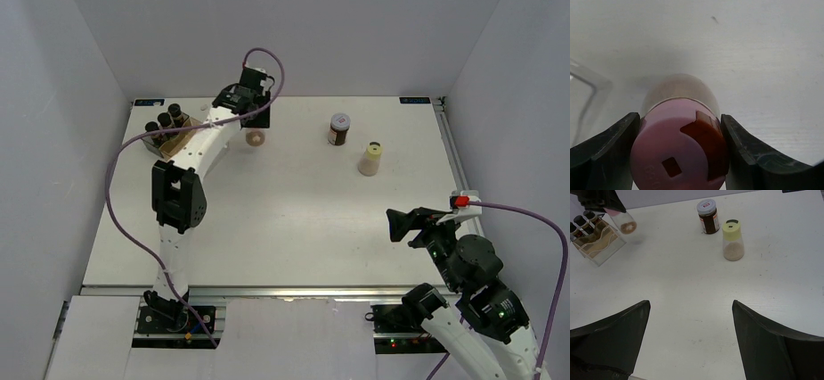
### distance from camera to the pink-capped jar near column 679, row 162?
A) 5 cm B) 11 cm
B

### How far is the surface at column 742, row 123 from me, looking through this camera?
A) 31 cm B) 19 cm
A

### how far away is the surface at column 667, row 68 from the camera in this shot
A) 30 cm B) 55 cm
A

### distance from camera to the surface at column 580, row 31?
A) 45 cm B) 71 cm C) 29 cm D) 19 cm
C

